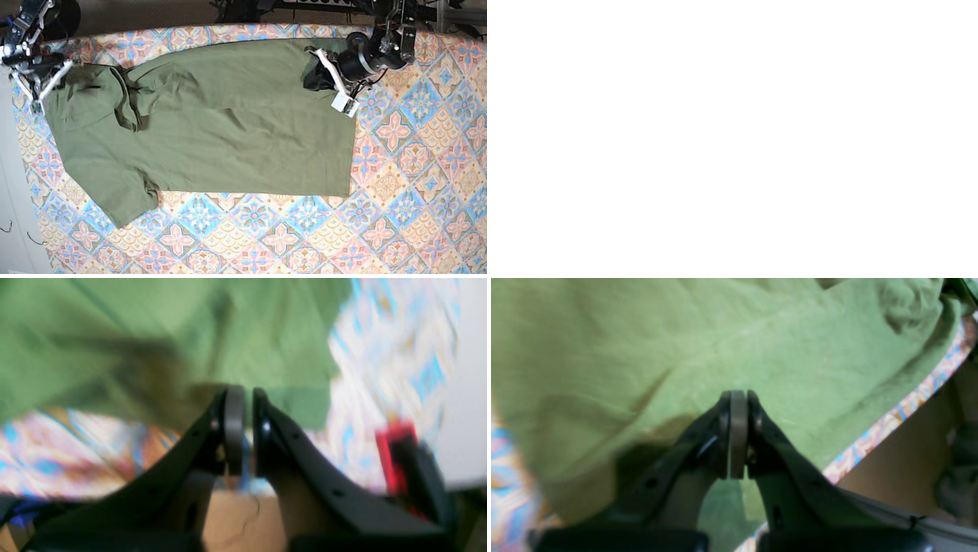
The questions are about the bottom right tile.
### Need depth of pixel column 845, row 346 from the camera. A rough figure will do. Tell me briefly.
The distance from the camera to pixel column 845, row 346 is 8 inches.

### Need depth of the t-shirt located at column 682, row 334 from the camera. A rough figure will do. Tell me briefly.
The distance from the camera to the t-shirt located at column 682, row 334 is 6 inches.

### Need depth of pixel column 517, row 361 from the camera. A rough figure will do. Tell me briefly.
The distance from the camera to pixel column 517, row 361 is 4 inches.

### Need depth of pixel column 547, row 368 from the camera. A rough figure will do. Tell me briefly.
The distance from the camera to pixel column 547, row 368 is 5 inches.

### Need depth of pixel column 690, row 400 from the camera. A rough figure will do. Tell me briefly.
The distance from the camera to pixel column 690, row 400 is 6 inches.

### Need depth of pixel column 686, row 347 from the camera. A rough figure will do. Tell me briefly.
The distance from the camera to pixel column 686, row 347 is 6 inches.

